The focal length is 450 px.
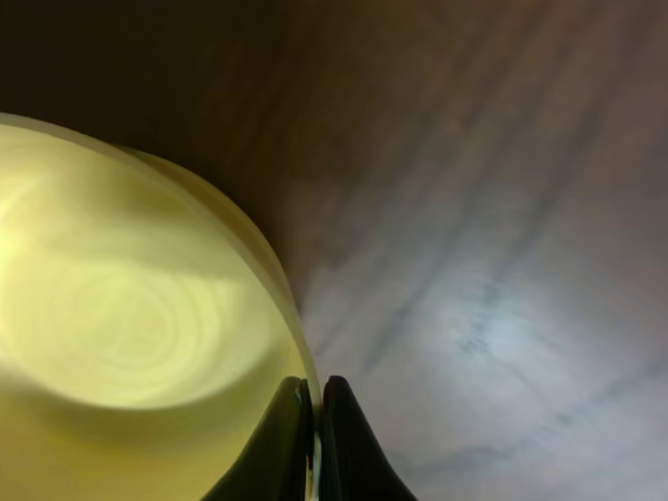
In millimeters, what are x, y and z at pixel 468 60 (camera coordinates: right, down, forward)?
(31, -44, 105)

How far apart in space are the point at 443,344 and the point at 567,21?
3.38 inches

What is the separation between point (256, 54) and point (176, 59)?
0.063 ft

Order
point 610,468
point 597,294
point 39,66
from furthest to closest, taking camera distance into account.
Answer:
point 610,468 > point 597,294 > point 39,66

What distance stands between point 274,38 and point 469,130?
51 millimetres

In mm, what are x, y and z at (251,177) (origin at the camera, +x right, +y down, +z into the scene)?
(-21, -19, 114)

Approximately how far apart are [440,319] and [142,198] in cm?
8.7

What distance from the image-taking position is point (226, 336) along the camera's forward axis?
0.130 meters

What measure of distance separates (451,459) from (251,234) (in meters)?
0.097

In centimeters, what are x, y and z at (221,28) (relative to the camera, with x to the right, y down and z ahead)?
(-2.6, -5.1, 10.3)

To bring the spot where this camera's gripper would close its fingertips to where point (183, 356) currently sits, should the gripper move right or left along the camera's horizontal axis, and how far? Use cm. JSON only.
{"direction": "left", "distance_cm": 4.0}

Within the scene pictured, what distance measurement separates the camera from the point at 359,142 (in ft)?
0.367

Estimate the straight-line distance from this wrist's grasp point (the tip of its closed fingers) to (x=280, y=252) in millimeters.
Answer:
44

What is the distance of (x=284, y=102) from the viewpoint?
0.108m

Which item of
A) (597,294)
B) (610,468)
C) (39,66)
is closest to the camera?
(39,66)

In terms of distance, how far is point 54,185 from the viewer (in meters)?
0.115

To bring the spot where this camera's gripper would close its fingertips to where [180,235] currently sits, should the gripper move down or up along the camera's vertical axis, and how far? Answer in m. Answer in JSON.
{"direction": "up", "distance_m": 0.038}

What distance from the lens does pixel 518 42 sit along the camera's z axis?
0.104 metres

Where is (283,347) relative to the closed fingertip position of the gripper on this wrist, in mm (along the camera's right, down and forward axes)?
(-9, -7, 33)

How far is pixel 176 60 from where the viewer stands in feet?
0.343

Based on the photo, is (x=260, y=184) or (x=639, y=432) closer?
(x=260, y=184)

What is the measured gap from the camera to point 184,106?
4.26 inches

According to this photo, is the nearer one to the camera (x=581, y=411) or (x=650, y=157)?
(x=650, y=157)

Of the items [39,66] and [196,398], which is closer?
[39,66]

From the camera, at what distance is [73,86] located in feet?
0.349

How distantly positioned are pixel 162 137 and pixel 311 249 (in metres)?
0.048

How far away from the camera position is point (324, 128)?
0.362ft
